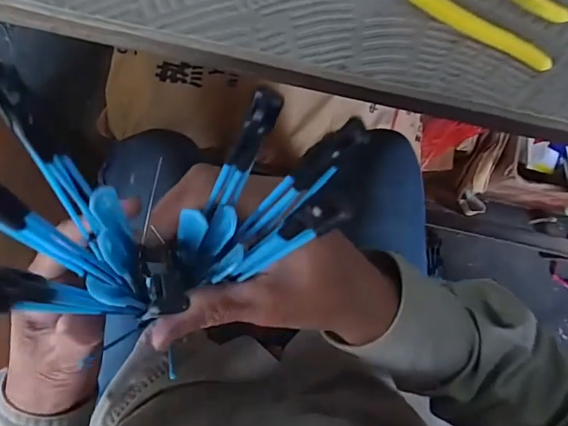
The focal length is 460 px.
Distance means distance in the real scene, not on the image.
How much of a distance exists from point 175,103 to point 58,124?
0.237 meters

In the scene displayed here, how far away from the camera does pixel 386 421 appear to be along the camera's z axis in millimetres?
359

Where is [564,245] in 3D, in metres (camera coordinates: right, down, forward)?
(0.554, 0.065, 0.965)

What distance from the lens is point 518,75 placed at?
327 millimetres

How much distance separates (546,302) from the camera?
106.2cm

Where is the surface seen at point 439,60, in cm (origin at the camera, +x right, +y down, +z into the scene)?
(10.4, -10.3, 31.9)

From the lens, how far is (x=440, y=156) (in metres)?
0.993

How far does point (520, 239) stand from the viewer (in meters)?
0.966

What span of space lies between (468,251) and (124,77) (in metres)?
0.850

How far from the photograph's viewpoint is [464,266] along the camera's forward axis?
3.533ft

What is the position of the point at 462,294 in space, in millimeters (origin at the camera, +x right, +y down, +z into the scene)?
(109, 50, 294)

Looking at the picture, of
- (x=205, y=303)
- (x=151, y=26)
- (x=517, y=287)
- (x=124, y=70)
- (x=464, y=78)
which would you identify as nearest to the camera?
(x=205, y=303)

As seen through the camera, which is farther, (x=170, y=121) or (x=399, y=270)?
(x=170, y=121)

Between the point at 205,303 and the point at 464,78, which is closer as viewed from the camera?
the point at 205,303

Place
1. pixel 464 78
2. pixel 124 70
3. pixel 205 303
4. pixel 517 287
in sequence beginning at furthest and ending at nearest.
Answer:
1. pixel 517 287
2. pixel 124 70
3. pixel 464 78
4. pixel 205 303

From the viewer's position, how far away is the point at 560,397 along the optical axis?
0.279 metres

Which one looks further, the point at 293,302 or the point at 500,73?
the point at 500,73

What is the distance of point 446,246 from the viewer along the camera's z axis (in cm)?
110.4

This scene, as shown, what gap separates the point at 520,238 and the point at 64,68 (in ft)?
3.160

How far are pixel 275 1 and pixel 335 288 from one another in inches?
7.68

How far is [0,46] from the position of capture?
0.938 m

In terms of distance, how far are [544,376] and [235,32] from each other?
279 millimetres
